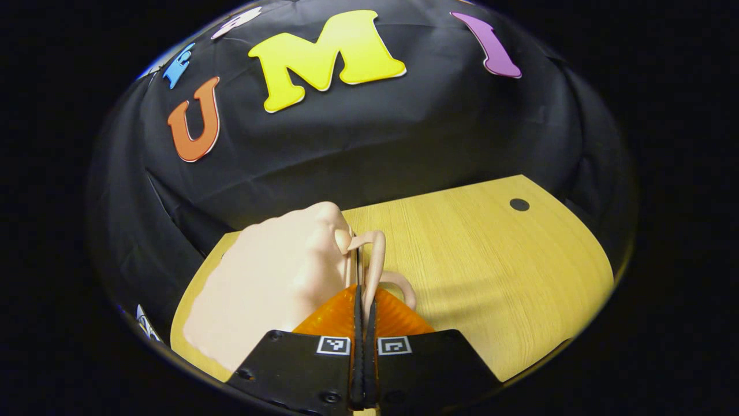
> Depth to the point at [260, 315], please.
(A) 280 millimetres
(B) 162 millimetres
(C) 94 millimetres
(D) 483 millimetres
(C)
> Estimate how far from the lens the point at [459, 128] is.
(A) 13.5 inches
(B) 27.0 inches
(A)
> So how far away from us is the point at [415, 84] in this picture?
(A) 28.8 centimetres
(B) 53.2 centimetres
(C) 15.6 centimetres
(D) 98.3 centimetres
(A)
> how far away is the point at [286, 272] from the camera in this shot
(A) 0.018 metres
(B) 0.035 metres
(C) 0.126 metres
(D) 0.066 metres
(C)
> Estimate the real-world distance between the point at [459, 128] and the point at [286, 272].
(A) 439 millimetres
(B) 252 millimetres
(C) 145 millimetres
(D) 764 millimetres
(A)
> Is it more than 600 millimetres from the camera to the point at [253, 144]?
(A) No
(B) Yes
(A)
